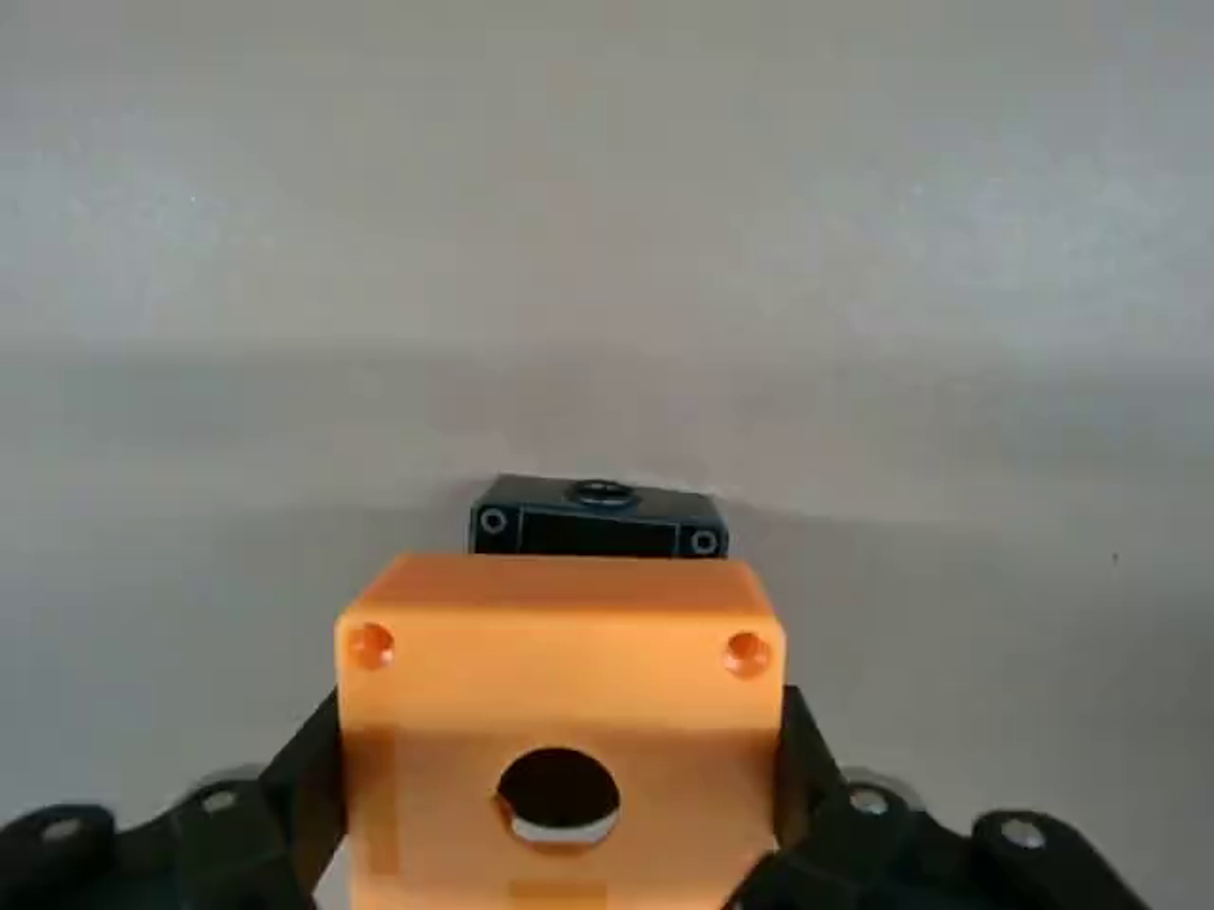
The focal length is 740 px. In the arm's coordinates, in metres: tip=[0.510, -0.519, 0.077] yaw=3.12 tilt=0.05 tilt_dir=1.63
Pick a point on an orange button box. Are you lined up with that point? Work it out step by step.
Orange button box: at (560, 711)
Where the gripper would land: (571, 704)
Gap right in the image ≈ 0.001 m
Gap up in the image ≈ 0.013 m
Image right, in the arm's axes = (cos(yaw), sin(yaw)) = (cos(3.12), sin(3.12)) = (-1.000, 0.022)
Image up, in the arm's axes = (-sin(yaw), cos(yaw)) = (-0.022, -1.000)
Move = gap right × image right + gap up × image up = 0.001 × (-1.000, 0.022) + 0.013 × (-0.022, -1.000) = (-0.001, -0.013) m
Goal = tip + move = (0.510, -0.519) + (-0.001, -0.013) = (0.509, -0.532) m
Length of the move = √((-0.001)² + (-0.013)²) = 0.013 m
Lined up (within 0.02 m)? 0.013 < 0.02, so yes
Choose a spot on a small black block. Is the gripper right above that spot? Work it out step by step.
Small black block: at (598, 518)
Where the gripper would land: (571, 704)
Gap right in the image ≈ 0.005 m
Gap up in the image ≈ 0.029 m
Image right, in the arm's axes = (cos(yaw), sin(yaw)) = (cos(3.12), sin(3.12)) = (-1.000, 0.022)
Image up, in the arm's axes = (-sin(yaw), cos(yaw)) = (-0.022, -1.000)
Move = gap right × image right + gap up × image up = 0.005 × (-1.000, 0.022) + 0.029 × (-0.022, -1.000) = (-0.006, -0.029) m
Goal = tip + move = (0.510, -0.519) + (-0.006, -0.029) = (0.504, -0.548) m
Length of the move = √((-0.006)² + (-0.029)²) = 0.030 m
Lined up (within 0.02 m)? 0.030 ≥ 0.02, so no
